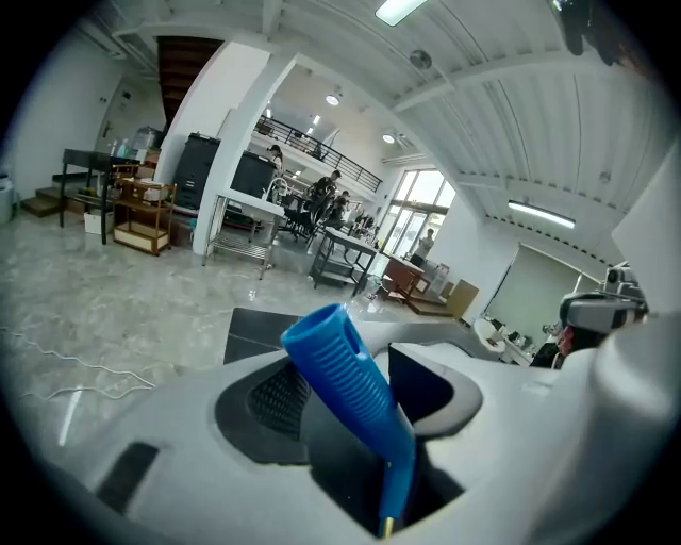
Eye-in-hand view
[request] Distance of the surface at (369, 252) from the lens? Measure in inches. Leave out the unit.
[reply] 85.6
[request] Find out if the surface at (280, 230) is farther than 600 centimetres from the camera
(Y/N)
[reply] N.
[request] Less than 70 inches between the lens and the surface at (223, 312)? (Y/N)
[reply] Y.
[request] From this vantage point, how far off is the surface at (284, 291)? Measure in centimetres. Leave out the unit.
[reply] 173.2
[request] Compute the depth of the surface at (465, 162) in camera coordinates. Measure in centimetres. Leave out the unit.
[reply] 213.8
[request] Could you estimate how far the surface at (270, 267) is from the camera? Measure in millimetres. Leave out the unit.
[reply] 2023
